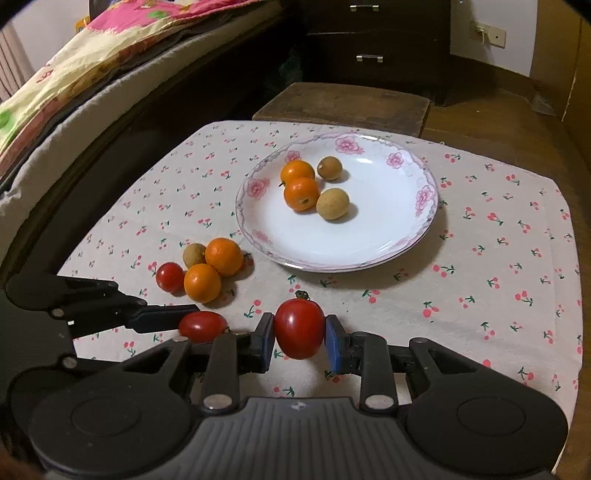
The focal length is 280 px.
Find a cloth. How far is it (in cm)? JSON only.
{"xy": [489, 285], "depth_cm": 18.9}
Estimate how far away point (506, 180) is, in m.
0.243
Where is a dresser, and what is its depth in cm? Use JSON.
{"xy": [386, 44], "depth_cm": 67.8}
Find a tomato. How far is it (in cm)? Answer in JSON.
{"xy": [298, 317], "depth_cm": 13.5}
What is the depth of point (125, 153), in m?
0.392
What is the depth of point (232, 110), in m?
0.639
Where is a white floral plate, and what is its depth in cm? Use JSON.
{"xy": [390, 187], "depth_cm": 26.1}
